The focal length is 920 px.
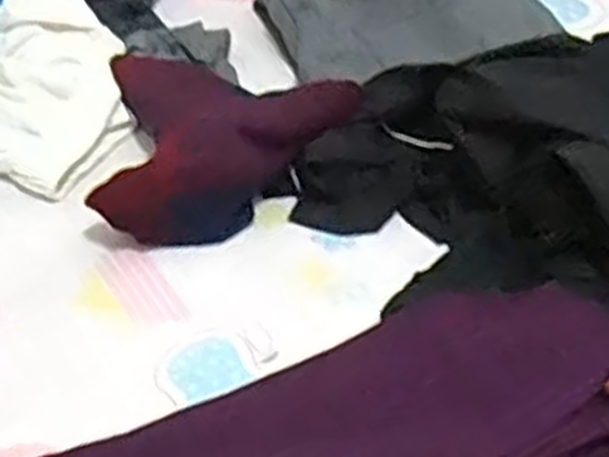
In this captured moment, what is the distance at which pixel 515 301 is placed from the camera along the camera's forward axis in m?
0.649

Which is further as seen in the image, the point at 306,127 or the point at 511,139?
the point at 306,127

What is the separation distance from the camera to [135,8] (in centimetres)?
93.8

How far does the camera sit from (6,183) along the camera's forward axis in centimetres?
75.6

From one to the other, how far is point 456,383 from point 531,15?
1.373 ft

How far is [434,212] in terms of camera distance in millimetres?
725

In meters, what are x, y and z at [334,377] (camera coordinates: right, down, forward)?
(0.019, 0.096, 0.593)

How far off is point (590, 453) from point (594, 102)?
27.2cm

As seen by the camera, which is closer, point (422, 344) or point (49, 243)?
point (422, 344)

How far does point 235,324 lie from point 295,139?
0.171 m

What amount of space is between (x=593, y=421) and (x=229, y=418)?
21.8 centimetres

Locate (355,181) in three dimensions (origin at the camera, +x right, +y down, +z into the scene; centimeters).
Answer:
(4.0, -3.7, 74.3)

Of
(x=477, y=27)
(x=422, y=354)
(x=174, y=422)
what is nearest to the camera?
(x=174, y=422)

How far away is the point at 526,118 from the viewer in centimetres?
66.6

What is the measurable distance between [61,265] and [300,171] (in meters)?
0.205

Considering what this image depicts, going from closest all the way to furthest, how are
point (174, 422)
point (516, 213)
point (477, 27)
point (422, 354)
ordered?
point (174, 422) → point (422, 354) → point (516, 213) → point (477, 27)

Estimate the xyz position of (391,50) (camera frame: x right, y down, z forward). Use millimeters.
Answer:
(77, -159, 839)

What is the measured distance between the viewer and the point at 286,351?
62.8cm

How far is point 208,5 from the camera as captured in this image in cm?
99.1

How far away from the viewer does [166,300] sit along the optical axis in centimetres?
67.0

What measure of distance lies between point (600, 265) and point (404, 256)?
0.444ft

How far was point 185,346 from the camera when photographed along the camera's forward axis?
0.637 metres

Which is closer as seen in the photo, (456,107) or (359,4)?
(456,107)
